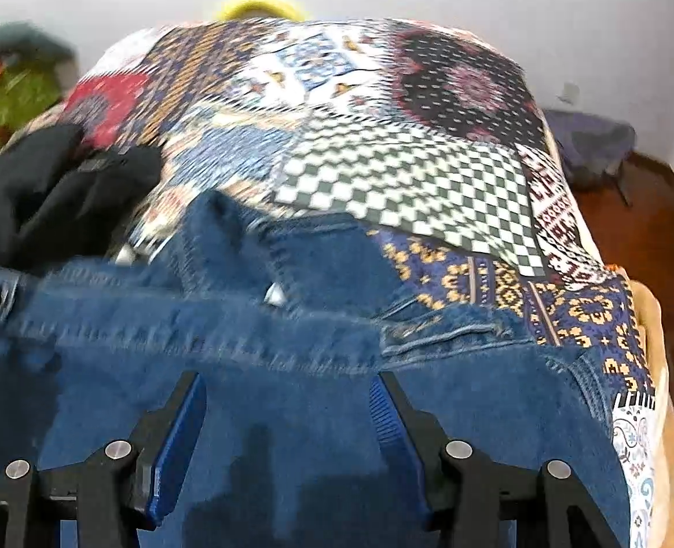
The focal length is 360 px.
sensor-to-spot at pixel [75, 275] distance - 22.8 cm.
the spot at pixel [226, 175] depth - 29.3 cm.
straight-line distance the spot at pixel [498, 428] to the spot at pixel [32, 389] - 30.3 cm.
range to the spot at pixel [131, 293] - 21.9 cm.
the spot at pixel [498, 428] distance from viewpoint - 15.8 cm.
